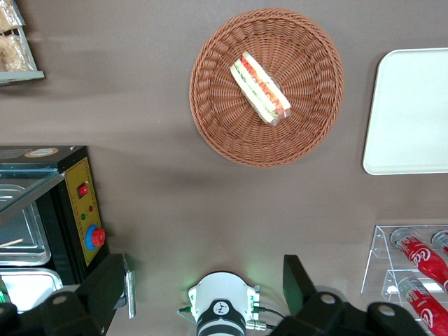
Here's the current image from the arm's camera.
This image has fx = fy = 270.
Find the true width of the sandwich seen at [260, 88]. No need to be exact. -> 53 millimetres
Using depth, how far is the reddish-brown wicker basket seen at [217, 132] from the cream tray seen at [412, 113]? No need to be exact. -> 422 millimetres
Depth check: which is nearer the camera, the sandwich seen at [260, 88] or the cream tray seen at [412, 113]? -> the sandwich
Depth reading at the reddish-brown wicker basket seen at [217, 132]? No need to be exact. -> 570 millimetres
